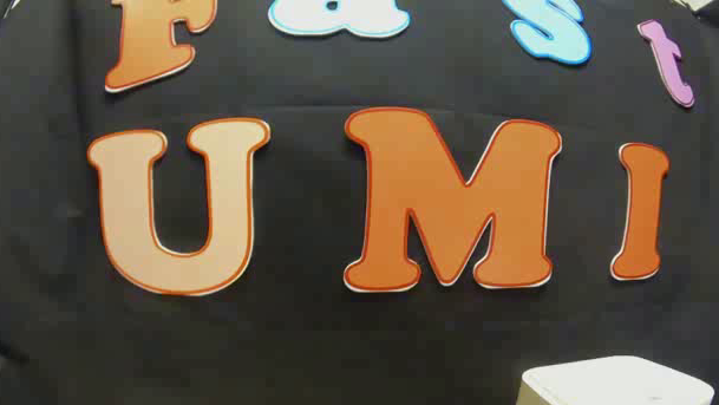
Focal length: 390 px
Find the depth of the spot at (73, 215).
Depth: 0.56 m.
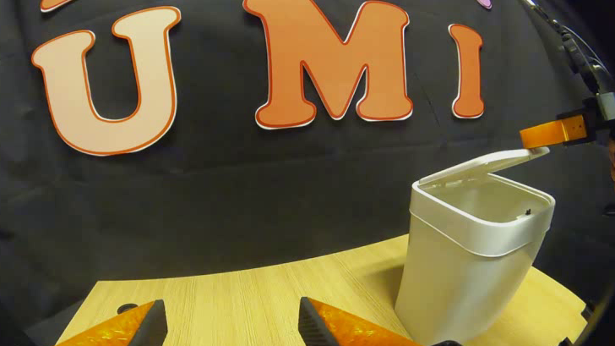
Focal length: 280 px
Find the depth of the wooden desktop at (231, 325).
Depth: 0.41 m.
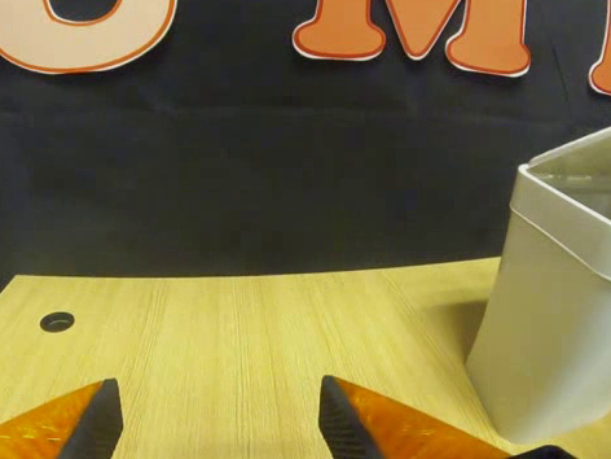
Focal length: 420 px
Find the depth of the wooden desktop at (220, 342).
Depth: 0.50 m.
